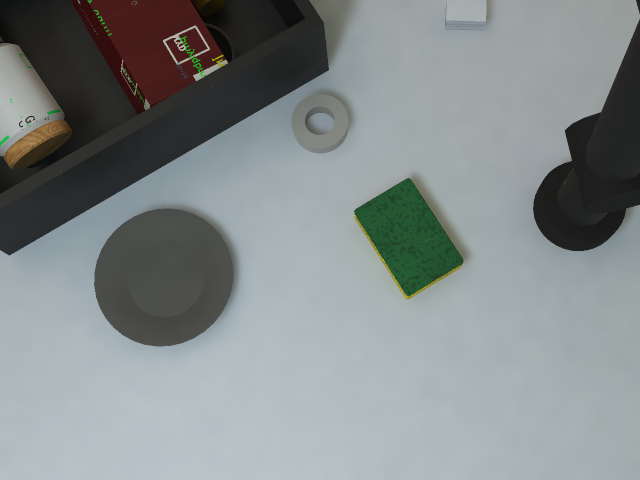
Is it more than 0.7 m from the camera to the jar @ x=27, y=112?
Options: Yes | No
Yes
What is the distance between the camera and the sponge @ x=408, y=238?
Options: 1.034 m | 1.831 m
1.034 m
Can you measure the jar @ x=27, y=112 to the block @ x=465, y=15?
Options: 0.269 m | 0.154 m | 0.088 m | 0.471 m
0.471 m
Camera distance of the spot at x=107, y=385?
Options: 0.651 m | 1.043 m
1.043 m
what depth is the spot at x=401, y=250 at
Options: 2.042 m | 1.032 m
1.032 m
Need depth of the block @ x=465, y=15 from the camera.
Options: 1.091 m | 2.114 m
1.091 m
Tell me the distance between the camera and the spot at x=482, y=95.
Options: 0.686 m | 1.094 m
1.094 m
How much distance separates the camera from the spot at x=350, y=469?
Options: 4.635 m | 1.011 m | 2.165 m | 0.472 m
1.011 m
